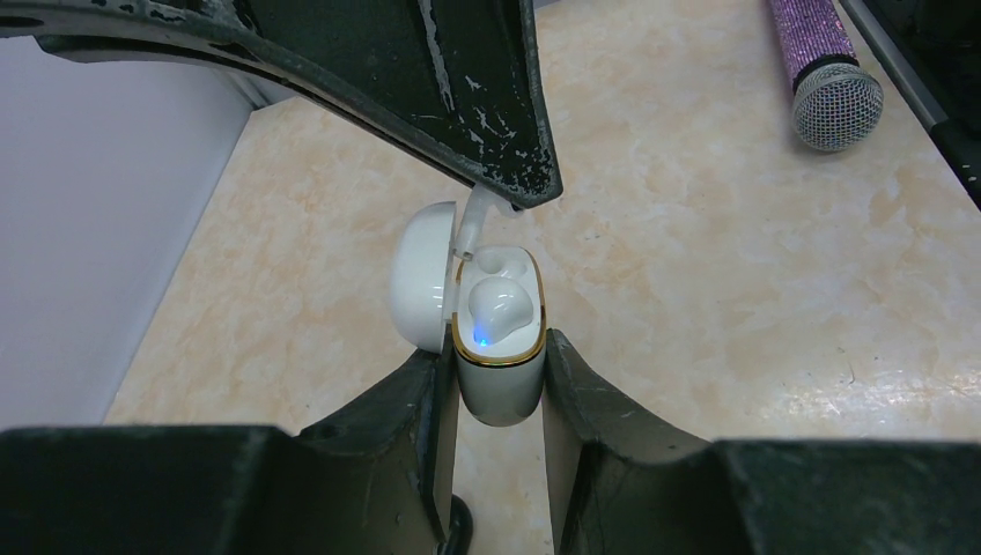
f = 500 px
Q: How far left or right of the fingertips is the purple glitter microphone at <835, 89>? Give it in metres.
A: Roughly 0.213 m right.
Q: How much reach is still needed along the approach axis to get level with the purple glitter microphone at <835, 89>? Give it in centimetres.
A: About 21.2 cm.
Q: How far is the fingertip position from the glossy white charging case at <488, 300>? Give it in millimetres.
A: My estimate: 35 mm.
